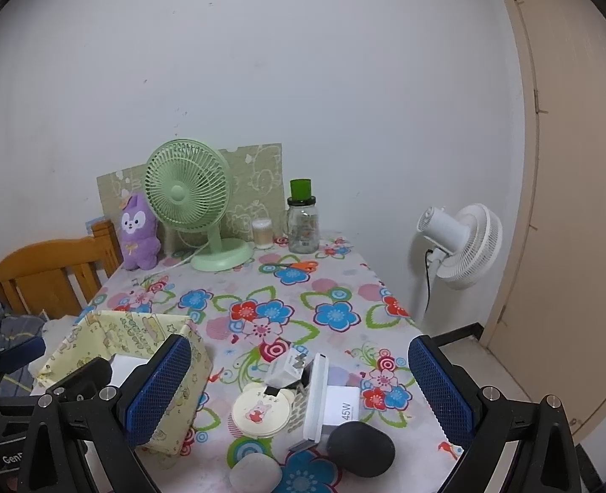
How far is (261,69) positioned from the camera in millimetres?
602

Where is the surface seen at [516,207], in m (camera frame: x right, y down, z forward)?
(1.009, -0.201, 0.918)

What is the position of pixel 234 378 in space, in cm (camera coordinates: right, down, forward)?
(-9.6, 18.2, 32.1)

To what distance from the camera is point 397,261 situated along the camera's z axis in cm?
91.8

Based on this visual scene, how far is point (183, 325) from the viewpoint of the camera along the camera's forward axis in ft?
0.93

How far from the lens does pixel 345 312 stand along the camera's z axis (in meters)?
0.45

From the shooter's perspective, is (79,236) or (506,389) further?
(506,389)

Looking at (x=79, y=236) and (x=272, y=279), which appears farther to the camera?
(x=79, y=236)

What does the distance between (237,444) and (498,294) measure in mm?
1365

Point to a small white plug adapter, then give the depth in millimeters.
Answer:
[285,368], 284 millimeters

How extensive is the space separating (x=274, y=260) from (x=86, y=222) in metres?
0.67

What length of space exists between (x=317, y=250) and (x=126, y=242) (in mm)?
542

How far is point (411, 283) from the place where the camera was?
0.97 meters

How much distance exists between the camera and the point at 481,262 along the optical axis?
61.0cm

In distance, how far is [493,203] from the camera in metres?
0.89

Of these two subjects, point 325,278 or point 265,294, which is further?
point 325,278

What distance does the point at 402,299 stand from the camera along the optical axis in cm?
99.8

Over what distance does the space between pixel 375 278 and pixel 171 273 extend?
506 millimetres
